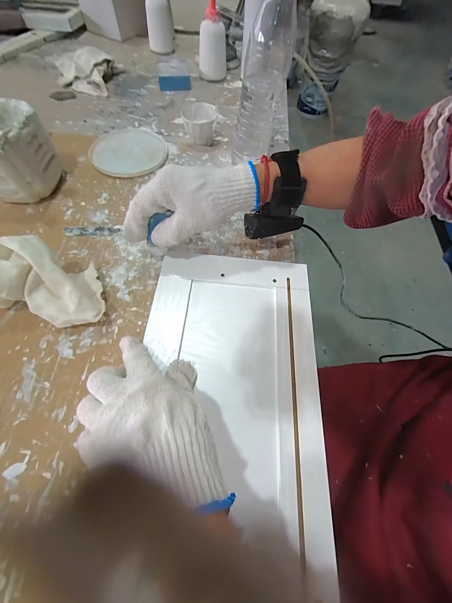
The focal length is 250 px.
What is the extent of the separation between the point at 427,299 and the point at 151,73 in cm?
144.8

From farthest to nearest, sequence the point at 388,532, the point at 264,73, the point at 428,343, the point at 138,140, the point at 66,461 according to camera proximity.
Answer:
the point at 428,343
the point at 138,140
the point at 264,73
the point at 388,532
the point at 66,461

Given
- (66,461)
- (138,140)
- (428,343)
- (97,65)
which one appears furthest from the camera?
(428,343)

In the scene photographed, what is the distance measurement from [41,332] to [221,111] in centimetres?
53.4

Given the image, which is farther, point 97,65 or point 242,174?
point 97,65

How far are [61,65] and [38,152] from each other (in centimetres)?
40.5

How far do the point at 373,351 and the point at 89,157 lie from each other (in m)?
1.197

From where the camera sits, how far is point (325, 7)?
5.341ft

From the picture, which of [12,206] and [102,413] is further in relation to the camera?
[12,206]

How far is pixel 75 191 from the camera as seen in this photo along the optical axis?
1.257 ft

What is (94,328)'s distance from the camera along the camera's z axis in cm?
27.7

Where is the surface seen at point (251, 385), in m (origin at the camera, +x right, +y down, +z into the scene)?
(0.025, 0.082, 0.246)

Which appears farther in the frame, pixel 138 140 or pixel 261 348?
pixel 138 140

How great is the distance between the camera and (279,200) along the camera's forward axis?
267 mm

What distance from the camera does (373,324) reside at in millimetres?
1175

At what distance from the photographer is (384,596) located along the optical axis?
0.220 m

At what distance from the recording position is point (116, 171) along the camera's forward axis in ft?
1.323

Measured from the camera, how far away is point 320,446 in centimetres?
22.5

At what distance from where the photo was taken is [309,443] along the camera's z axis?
0.226 meters

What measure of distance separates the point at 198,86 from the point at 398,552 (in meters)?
0.844

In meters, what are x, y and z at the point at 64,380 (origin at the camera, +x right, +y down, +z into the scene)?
(-0.159, 0.078, 0.250)

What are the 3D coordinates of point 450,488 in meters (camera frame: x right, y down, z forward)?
(0.196, 0.163, 0.222)

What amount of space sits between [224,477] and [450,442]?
21.7 centimetres
